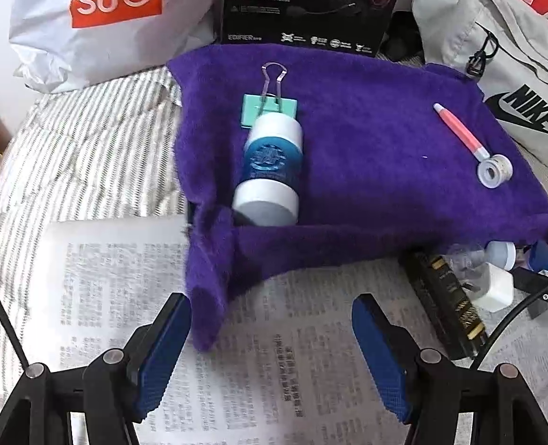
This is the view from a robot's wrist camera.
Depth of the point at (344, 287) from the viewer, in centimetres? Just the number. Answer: 17.0
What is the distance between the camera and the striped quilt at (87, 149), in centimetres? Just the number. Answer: 20.2
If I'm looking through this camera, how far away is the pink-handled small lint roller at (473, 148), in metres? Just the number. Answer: 0.252
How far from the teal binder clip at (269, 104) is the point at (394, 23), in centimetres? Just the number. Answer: 33.0
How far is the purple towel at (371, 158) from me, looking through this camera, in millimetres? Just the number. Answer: 225
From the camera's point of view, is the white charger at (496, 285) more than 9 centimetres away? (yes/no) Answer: yes
